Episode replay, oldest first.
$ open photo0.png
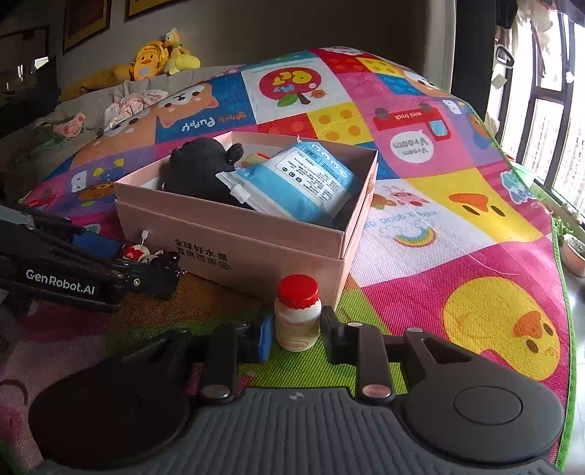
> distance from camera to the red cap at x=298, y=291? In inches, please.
Measured from the camera, the red cap at x=298, y=291 is 4.9 inches away.
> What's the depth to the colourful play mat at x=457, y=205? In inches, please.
The depth of the colourful play mat at x=457, y=205 is 13.7 inches.
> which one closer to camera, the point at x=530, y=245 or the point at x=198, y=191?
Looking at the point at x=530, y=245 and the point at x=198, y=191, the camera sits closer to the point at x=198, y=191.
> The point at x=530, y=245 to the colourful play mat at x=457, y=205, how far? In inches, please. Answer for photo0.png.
A string stretched from the point at x=530, y=245 to the colourful play mat at x=457, y=205 would measure 5.1 inches.
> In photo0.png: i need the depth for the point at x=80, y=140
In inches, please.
The point at x=80, y=140 is at a depth of 41.2 inches.
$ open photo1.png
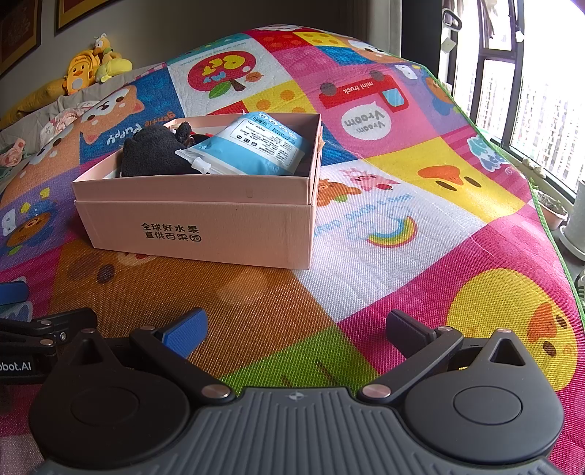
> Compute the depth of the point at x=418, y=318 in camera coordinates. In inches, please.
The image puts the point at x=418, y=318 at a depth of 6.1 inches.
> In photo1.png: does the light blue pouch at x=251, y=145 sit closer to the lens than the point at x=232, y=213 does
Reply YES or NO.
NO
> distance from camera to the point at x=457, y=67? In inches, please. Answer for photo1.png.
As far as I can tell, the point at x=457, y=67 is 92.4 inches from the camera.
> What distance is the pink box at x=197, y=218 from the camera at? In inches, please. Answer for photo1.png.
The range from the camera to the pink box at x=197, y=218 is 6.6 inches.
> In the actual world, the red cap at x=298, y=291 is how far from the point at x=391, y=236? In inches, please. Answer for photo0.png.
The distance of the red cap at x=298, y=291 from the point at x=391, y=236 is about 6.8 inches.
